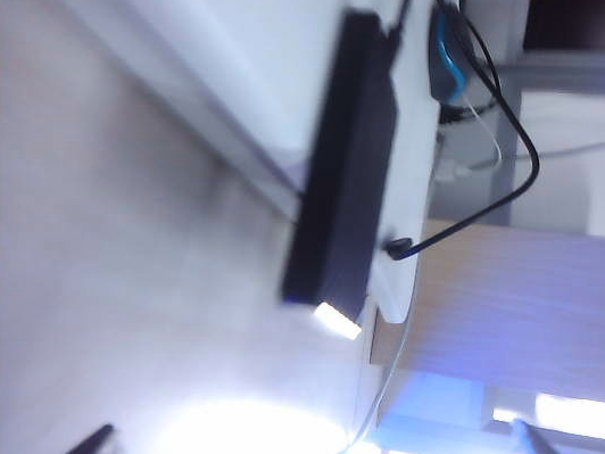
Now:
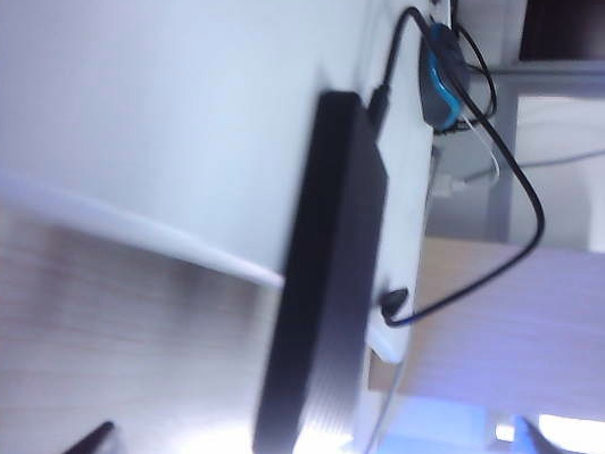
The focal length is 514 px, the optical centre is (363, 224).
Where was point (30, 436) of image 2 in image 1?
[255, 211]
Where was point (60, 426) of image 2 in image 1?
[263, 217]
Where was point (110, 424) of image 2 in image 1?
on the gripper
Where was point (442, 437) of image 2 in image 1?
[442, 419]
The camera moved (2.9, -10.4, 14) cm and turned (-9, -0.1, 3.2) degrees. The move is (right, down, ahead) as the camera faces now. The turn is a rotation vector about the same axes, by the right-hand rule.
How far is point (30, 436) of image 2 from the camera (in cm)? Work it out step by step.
In image 1: (255, 211)
Lens distortion: small
Without the rotation = (255, 211) rotated by (9, 0.1, -3.2) degrees = (251, 135)
Parallax in y = 135 - 436 = -301 px
Pixels from centre = 135 - 224 = -89 px
Depth = (focal length * move down - pixels from centre * move ahead) / parallax = (514 * (-10.4) - (-89) * 14) / (-301) = (-5345.6 - (-1246)) / (-301) = -4099.6 / (-301) = 13.6 cm
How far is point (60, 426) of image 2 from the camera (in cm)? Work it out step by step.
In image 1: (263, 217)
Lens distortion: small
Without the rotation = (263, 217) rotated by (9, 0.1, -3.2) degrees = (260, 141)
Parallax in y = 141 - 426 = -285 px
Pixels from centre = 141 - 224 = -83 px
Depth = (focal length * move down - pixels from centre * move ahead) / parallax = (514 * (-10.4) - (-83) * 14) / (-285) = (-5345.6 - (-1162)) / (-285) = -4183.6 / (-285) = 14.7 cm
